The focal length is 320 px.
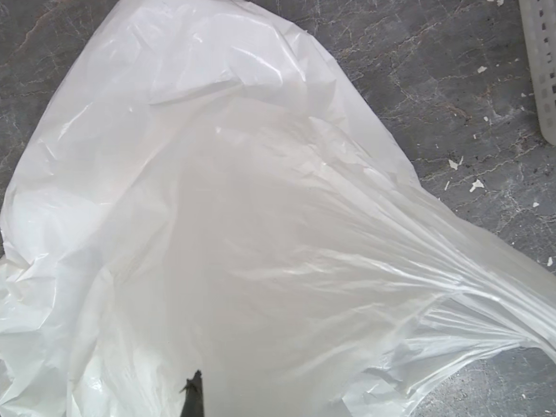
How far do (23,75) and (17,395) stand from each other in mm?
288

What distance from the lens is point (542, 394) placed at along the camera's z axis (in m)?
0.32

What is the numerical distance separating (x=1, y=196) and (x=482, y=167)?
0.46m

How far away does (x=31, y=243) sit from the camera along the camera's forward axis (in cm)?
21.5

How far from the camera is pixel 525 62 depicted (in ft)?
1.03

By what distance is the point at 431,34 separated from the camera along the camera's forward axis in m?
0.31

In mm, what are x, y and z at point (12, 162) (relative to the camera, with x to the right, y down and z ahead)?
(-280, -46, 289)

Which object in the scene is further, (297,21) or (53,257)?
(297,21)

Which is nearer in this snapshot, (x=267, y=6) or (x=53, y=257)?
(x=53, y=257)

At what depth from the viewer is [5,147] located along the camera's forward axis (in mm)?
289

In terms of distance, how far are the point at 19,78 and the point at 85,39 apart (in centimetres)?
8.3

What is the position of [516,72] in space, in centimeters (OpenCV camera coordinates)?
(19.0, -10.4, 31.4)

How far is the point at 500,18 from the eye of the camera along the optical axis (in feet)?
1.02

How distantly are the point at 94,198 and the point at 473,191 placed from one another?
1.035 ft

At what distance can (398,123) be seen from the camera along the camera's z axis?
0.31 meters

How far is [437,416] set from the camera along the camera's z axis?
0.31m

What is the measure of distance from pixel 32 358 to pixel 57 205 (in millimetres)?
119

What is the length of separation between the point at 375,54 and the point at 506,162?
0.450 feet

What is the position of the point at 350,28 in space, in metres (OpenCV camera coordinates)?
(0.060, -0.148, 0.306)

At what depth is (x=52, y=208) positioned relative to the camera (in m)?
0.22

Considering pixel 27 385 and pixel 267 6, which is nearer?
pixel 27 385
